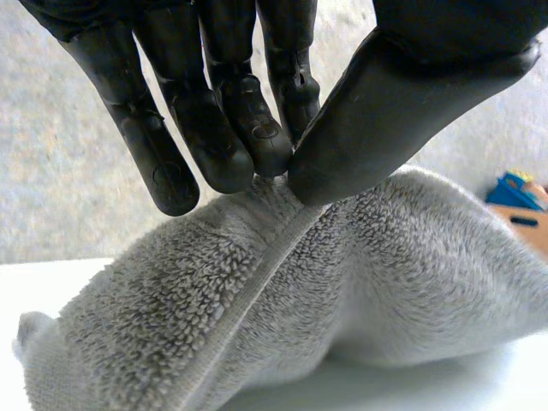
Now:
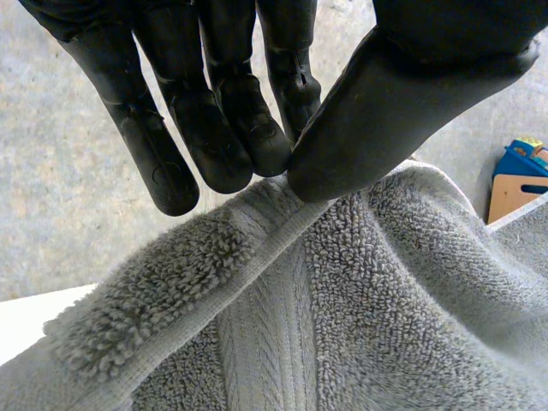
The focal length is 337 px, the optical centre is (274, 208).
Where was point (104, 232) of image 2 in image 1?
[100, 209]
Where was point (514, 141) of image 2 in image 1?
[506, 174]
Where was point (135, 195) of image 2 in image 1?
[136, 177]
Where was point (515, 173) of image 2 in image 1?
[506, 204]
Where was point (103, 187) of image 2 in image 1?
[104, 162]
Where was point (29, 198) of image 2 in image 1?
[28, 163]
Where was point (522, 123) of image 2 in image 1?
[515, 159]
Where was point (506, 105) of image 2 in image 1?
[501, 139]
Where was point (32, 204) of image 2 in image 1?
[31, 170]
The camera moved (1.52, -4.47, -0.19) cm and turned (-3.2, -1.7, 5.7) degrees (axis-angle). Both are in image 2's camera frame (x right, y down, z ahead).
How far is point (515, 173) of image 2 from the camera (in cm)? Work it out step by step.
Match in image 1: (506, 204)
Lens distortion: small
Without the rotation = (506, 204) rotated by (3.2, 1.7, -5.7) degrees = (520, 161)
Parallax in y = 161 − 173 = -12 px
Pixels from centre = 161 − 208 = -47 px
Depth = (focal length × move down − pixels from centre × move ahead) / parallax = (337 × (-4.47) − (-47) × (-0.19)) / (-12) = (-1506.39 − 8.93) / (-12) = -1515.32 / (-12) = 126.3 cm
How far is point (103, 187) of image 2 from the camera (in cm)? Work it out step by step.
Match in image 1: (104, 162)
Lens distortion: small
Without the rotation = (104, 162) rotated by (3.2, 1.7, -5.7) degrees = (110, 160)
Parallax in y = 160 − 187 = -27 px
Pixels from centre = 160 − 208 = -48 px
Depth = (focal length × move down − pixels from centre × move ahead) / parallax = (337 × (-4.47) − (-48) × (-0.19)) / (-27) = (-1506.39 − 9.12) / (-27) = -1515.51 / (-27) = 56.1 cm
